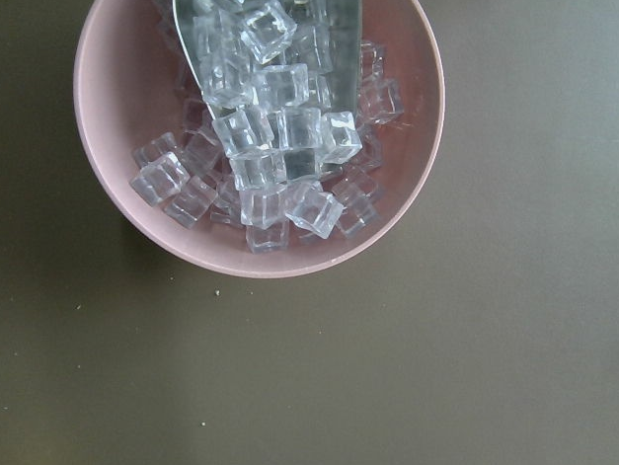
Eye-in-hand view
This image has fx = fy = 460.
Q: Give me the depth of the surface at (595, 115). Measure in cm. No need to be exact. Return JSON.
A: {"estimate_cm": 38}
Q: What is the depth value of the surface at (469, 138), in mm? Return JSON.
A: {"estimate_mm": 365}
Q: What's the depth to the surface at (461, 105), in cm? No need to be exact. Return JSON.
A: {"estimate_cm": 36}
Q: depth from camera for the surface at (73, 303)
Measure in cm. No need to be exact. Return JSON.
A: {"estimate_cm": 33}
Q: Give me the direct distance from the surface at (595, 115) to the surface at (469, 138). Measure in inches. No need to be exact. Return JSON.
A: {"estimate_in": 4}
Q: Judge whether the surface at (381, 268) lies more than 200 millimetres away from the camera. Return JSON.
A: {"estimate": true}
